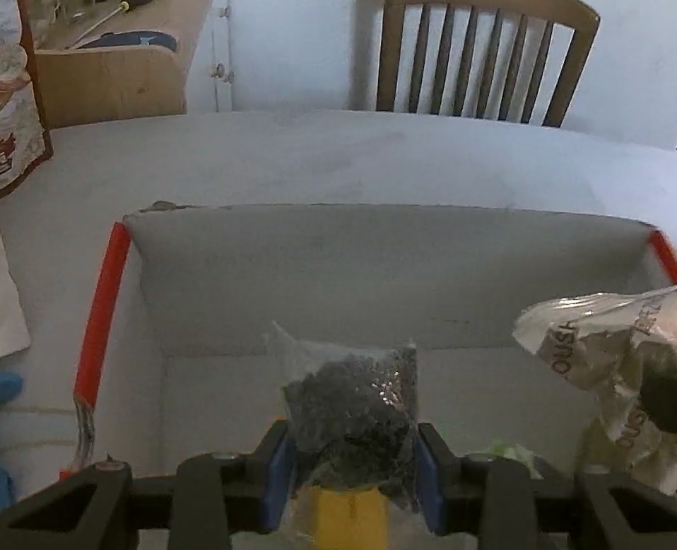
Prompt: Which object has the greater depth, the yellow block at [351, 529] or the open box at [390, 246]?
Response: open box

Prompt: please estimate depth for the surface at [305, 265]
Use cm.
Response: 25.9

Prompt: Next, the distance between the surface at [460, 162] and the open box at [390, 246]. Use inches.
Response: 9.3

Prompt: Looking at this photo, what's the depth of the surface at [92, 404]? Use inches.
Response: 6.7

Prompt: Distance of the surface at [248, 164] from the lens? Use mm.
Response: 436

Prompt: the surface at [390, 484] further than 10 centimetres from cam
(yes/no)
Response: Yes

